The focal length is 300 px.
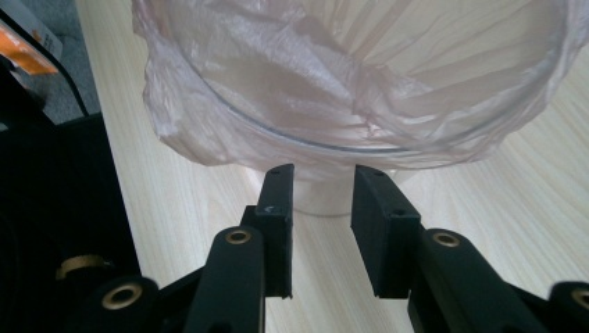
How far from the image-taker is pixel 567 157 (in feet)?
0.901

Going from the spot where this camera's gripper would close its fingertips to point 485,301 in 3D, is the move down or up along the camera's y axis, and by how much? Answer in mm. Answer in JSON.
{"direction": "down", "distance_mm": 17}

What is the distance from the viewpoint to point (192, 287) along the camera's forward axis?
65 mm

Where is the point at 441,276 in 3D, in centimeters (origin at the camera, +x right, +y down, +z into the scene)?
(3.0, 2.2, 6.1)

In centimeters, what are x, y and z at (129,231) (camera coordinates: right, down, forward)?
(-19.9, 7.8, 36.4)

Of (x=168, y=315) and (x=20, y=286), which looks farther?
(x=20, y=286)

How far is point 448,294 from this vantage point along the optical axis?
2.24 inches

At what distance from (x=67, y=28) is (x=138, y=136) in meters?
1.254

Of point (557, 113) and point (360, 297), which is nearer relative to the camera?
point (360, 297)

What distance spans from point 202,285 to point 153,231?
21.5 cm

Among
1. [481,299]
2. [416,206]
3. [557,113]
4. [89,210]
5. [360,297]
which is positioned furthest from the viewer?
[89,210]

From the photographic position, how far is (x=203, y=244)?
24.3 cm

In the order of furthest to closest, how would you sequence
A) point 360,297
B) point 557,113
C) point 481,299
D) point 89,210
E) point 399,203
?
point 89,210, point 557,113, point 360,297, point 399,203, point 481,299

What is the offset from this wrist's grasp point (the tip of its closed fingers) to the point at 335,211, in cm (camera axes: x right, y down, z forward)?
(2.6, 3.1, 14.1)

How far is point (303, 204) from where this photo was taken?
255 mm

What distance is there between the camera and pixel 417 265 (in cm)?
7.4

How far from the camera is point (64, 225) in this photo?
332 millimetres

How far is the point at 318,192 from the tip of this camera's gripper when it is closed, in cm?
14.6

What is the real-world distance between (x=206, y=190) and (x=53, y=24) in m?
1.371

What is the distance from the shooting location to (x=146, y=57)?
30.5 centimetres

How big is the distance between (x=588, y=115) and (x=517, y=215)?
0.446ft

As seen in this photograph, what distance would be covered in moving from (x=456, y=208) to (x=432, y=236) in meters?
0.212

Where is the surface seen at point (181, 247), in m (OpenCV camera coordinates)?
(-0.090, 0.065, 0.242)

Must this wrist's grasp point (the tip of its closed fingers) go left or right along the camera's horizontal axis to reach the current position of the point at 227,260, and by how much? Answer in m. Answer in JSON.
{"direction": "left", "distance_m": 0.023}

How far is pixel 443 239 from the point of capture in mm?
72

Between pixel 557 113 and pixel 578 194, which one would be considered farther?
pixel 557 113

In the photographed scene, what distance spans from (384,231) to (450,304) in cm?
2.4
